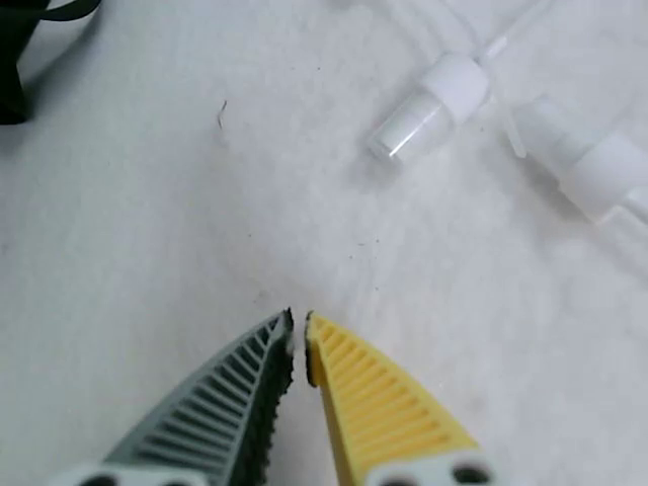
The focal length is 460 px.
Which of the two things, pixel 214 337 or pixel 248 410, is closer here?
pixel 248 410

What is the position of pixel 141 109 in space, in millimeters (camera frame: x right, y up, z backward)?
(-85, 63, -215)

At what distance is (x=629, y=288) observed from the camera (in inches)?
5.70

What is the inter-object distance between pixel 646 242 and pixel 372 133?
0.102m

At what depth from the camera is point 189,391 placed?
98mm

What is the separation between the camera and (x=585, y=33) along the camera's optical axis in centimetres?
17.3

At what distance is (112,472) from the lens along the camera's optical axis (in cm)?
7.5

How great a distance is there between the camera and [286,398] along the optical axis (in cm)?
16.0

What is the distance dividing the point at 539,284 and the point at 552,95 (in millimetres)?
72

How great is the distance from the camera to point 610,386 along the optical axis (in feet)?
0.454

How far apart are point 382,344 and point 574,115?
0.100 metres

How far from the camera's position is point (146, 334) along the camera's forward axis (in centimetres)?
18.1

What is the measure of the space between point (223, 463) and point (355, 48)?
0.562 feet

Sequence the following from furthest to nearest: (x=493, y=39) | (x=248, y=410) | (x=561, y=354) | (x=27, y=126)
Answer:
1. (x=27, y=126)
2. (x=493, y=39)
3. (x=561, y=354)
4. (x=248, y=410)

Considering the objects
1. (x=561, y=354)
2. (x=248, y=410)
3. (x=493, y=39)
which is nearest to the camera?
(x=248, y=410)

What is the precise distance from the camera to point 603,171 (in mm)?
134

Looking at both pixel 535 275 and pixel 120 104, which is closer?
pixel 535 275

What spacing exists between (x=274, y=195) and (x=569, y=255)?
109mm

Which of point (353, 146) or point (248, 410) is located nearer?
point (248, 410)

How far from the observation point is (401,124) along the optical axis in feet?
0.545

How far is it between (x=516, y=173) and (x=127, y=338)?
0.161 meters

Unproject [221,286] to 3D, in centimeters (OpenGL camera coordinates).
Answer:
(-4.0, -1.6, -17.9)

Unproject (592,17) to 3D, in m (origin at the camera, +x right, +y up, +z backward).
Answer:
(0.103, 0.087, -0.175)
